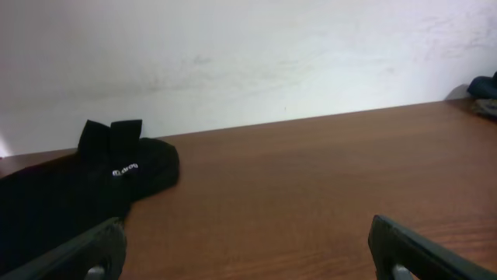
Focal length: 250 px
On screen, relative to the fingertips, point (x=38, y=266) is lower.
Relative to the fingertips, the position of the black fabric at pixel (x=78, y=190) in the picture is higher.
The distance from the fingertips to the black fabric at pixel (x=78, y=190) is 45 cm.
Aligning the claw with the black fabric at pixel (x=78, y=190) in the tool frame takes 29 cm left and 19 cm down.
